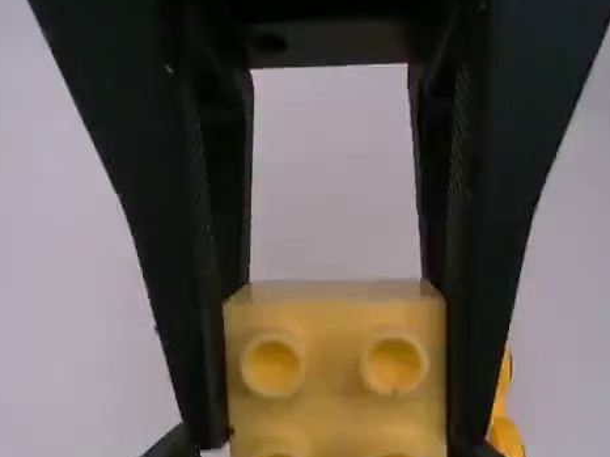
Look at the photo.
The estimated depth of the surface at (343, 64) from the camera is 0.12 meters.
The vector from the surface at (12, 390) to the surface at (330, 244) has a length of 0.21 meters.
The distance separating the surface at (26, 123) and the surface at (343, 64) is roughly 0.37 meters.
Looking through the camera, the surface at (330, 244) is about 0.34 meters away.
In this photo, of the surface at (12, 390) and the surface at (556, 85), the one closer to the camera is the surface at (556, 85).
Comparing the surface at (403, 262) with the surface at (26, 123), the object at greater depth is the surface at (26, 123).
